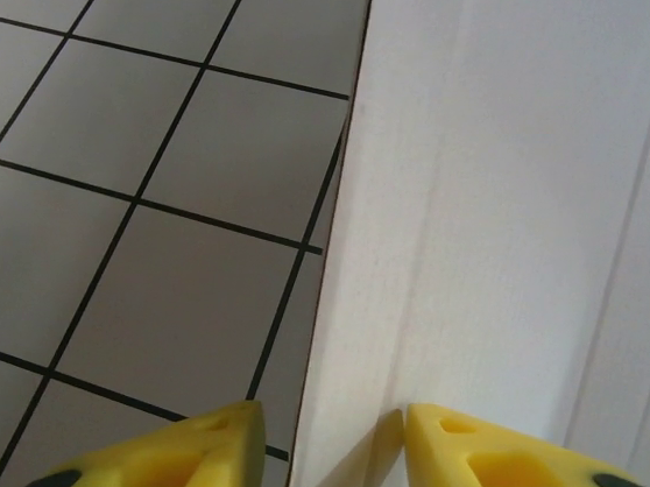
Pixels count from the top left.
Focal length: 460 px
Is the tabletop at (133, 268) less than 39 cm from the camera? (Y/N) Y.
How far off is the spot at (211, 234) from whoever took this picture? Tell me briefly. Roughly 25 cm.
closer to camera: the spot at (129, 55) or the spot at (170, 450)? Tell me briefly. The spot at (170, 450), I think.
